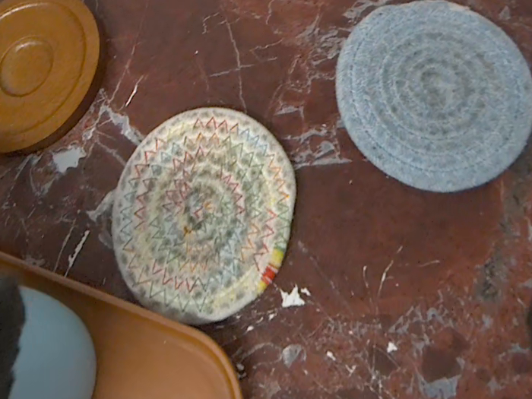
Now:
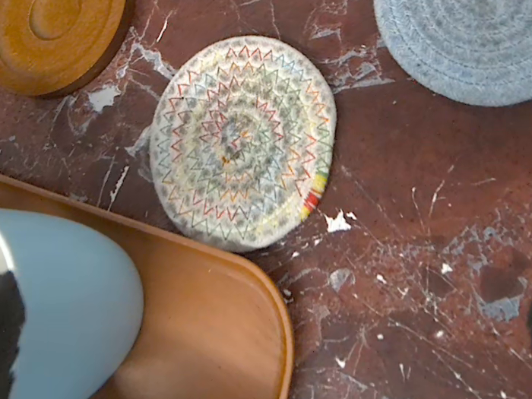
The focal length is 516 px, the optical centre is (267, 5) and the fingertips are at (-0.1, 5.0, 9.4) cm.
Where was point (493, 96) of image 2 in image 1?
[440, 183]
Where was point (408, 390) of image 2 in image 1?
out of view
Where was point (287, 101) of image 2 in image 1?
[249, 174]
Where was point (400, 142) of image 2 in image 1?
[354, 221]
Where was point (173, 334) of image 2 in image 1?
out of view
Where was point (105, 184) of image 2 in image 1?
[63, 248]
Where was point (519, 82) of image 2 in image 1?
[463, 170]
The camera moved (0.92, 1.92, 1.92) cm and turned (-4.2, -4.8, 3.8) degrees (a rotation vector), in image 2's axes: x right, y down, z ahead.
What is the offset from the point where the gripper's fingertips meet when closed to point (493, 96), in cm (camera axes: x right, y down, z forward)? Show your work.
In image 1: (440, 183)
Lens distortion: small, but non-square pixels can throw off triangulation
Depth by eye: about 24.6 cm
Right of the camera: about 10.8 cm
Down from the camera: about 4.1 cm
From the fingertips = (right, down, depth) - fingertips = (10.8, 4.1, 24.6) - (-0.1, 5.0, 9.4) = (10.9, -0.9, 15.2) cm
Between the fingers? no
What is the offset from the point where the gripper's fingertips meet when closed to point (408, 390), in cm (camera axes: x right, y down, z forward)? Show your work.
In image 1: out of view, so can't triangulate
Depth by eye: about 22.1 cm
Right of the camera: about 6.1 cm
Down from the camera: about 15.4 cm
From the fingertips = (right, down, depth) - fingertips = (6.1, 15.4, 22.1) - (-0.1, 5.0, 9.4) = (6.2, 10.4, 12.7) cm
Between the fingers? no
